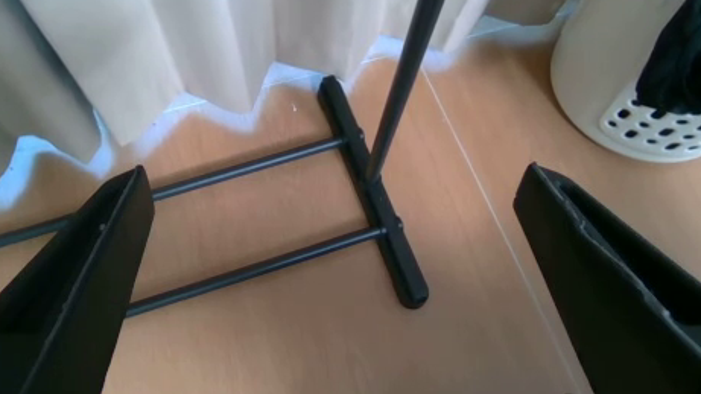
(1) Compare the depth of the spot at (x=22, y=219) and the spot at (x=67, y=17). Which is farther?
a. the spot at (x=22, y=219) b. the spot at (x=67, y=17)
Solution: a
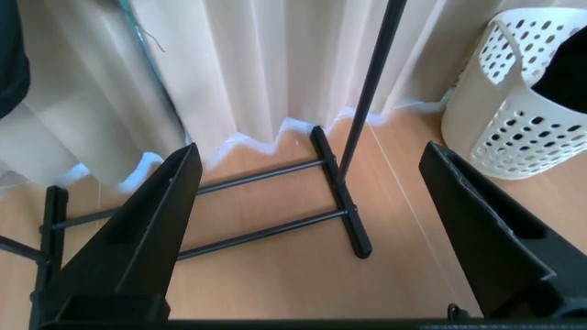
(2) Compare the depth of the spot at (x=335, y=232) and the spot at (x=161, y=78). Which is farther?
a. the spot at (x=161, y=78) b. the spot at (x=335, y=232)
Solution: b
